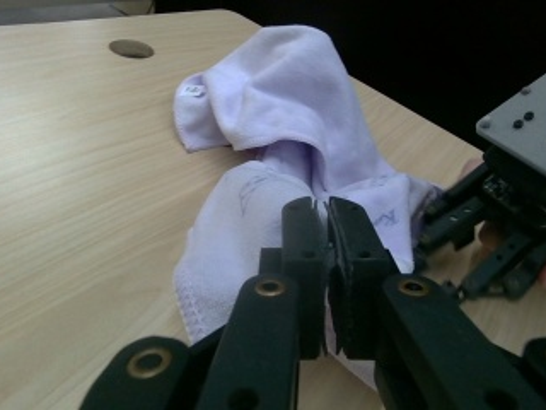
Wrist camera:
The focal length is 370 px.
Would the spot at pixel (278,291) be farther from the viewpoint than the spot at pixel (40,243)? Yes or no? no
Depth to the spot at pixel (534,248), please. approximately 21.3 centimetres
In this photo, does the spot at pixel (36,209) lie less than 11 centimetres from the point the shot was taken from? Yes or no? no
Let me know how far beyond the spot at pixel (26,212) the spot at pixel (517,310) sits along the viewing direction. approximately 4.1 centimetres
Estimate how far the spot at pixel (534,248) lies from the spot at pixel (517,310) in the physical scene. approximately 9.9 centimetres
For the log: distance between the spot at pixel (519,258) and the spot at pixel (278,291)? approximately 21.0 centimetres
depth of the spot at pixel (519,258) approximately 21.8 centimetres
